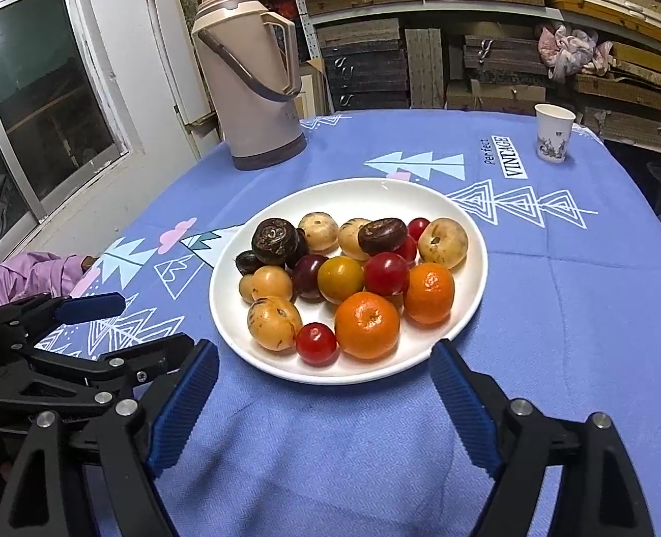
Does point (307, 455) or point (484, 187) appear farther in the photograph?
point (484, 187)

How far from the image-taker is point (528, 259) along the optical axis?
10.63 inches

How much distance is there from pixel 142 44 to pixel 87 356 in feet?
5.06

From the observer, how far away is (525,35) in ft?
2.87

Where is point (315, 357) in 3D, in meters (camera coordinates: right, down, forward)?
(-0.011, 0.064, 0.218)

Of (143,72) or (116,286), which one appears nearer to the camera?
(116,286)

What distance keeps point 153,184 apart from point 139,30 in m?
0.83

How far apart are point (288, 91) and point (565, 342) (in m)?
0.56

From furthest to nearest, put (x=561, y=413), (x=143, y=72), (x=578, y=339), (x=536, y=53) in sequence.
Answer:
1. (x=143, y=72)
2. (x=536, y=53)
3. (x=578, y=339)
4. (x=561, y=413)

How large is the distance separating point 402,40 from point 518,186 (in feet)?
3.82

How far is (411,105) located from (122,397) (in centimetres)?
153.9

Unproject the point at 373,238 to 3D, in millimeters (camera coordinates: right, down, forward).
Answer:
(34, -24, 248)

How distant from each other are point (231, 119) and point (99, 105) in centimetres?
116.1

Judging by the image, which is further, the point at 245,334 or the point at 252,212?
the point at 252,212

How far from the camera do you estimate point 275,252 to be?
262 mm

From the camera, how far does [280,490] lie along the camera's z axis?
17.0 cm

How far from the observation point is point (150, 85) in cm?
116.4

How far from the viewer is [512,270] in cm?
26.7

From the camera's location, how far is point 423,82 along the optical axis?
1.21 m

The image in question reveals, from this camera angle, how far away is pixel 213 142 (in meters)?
1.63

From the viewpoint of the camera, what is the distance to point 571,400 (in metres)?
0.16

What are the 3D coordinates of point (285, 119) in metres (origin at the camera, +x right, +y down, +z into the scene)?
(-0.083, -0.277, 0.532)

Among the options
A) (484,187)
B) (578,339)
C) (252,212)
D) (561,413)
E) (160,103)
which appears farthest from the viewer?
(160,103)
